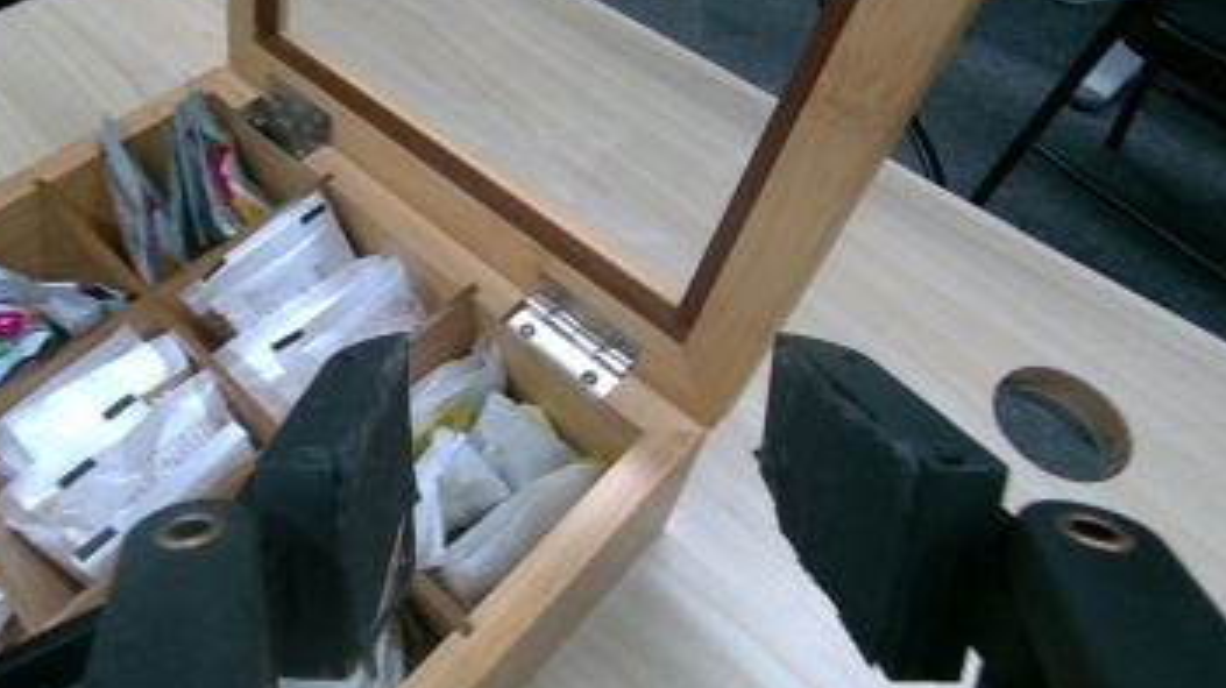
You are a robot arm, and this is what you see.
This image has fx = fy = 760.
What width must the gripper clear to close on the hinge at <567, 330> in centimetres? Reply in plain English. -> I'd put it at 1.8 centimeters.
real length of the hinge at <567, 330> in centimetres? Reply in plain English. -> It's about 3.7 centimeters long.
